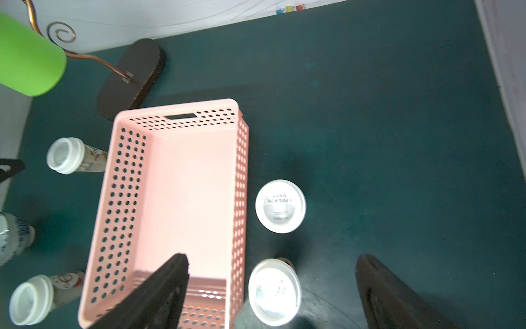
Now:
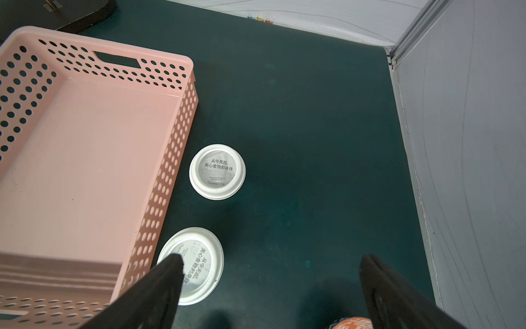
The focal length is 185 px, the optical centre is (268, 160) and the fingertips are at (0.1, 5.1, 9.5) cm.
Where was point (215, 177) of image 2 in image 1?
[279, 212]
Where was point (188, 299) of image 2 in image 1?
[278, 322]
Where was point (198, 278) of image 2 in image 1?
[282, 303]
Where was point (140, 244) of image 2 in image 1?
[234, 262]
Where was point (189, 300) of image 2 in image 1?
[279, 323]
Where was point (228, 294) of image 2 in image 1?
[308, 304]
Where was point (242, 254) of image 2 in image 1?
[316, 269]
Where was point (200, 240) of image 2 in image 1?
[277, 274]
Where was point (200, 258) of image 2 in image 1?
[281, 287]
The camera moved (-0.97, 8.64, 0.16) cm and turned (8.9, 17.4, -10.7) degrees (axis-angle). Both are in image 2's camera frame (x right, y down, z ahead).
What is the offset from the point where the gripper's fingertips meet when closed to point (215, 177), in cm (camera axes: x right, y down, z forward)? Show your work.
Match in image 1: (279, 212)
Lens distortion: small
Corrected for the turn = (279, 212) rotated by (-8.9, -17.4, 10.7) degrees = (207, 243)
Shift in y = 243 - 177 = 66 px
Pixels from centre = 243 - 160 = 83 px
Depth = (focal length * move down - pixels from centre * move ahead) / shift = (185 * 8.64 - 83 * 0.16) / 66 = (1598.4 - 13.28) / 66 = 1585.12 / 66 = 24.0 cm
Right of the camera ≈ -6.9 cm
Down from the camera ≈ 2.0 cm
From the fingertips = (right, down, depth) - fingertips = (-6.9, 2.0, 24.0) - (0.1, 5.1, 9.5) = (-7.0, -3.1, 14.5) cm
Between the fingers? no
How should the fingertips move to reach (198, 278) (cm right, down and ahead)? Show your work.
Match in image 1: (282, 303)
Lens distortion: small
Corrected for the turn = (282, 303) rotated by (-8.9, -17.4, 10.7) degrees = (187, 359)
Shift in y = 359 - 278 = 81 px
Pixels from centre = 359 - 160 = 199 px
Depth = (focal length * move down - pixels from centre * move ahead) / shift = (185 * 8.64 - 199 * 0.16) / 81 = (1598.4 - 31.84) / 81 = 1566.56 / 81 = 19.3 cm
Right of the camera ≈ -7.4 cm
Down from the camera ≈ 11.5 cm
From the fingertips = (right, down, depth) - fingertips = (-7.4, 11.5, 19.3) - (0.1, 5.1, 9.5) = (-7.5, 6.4, 9.8) cm
Between the fingers? no
